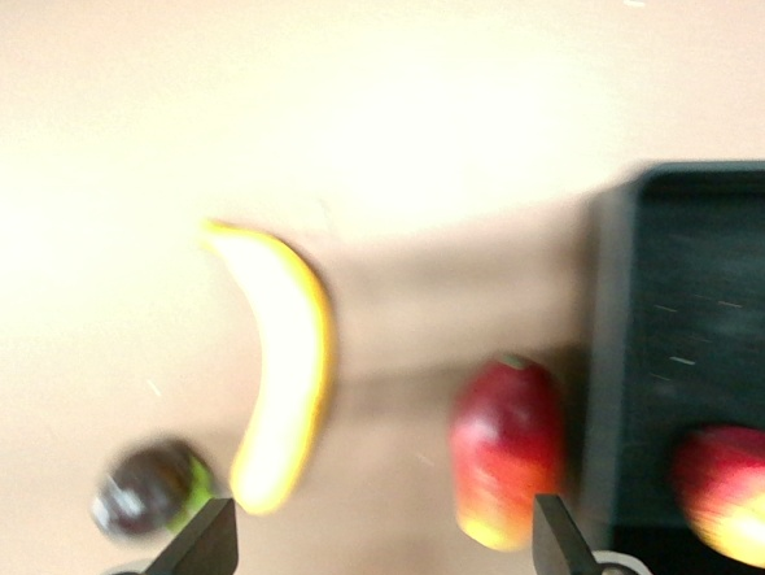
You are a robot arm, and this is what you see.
1. Which side edge of the frame is the small dark fruit at (149, 491) farthest from: right or left?
right
2. If a text caption were centered exactly between the mango-like fruit at (508, 448) and the small dark fruit at (149, 491), on which side of the caption would the mango-like fruit at (508, 448) be: right or left?
right
3. Viewed in portrait after an anticlockwise quarter-turn, does the mango-like fruit at (508, 448) lie toward the bottom or top?
top
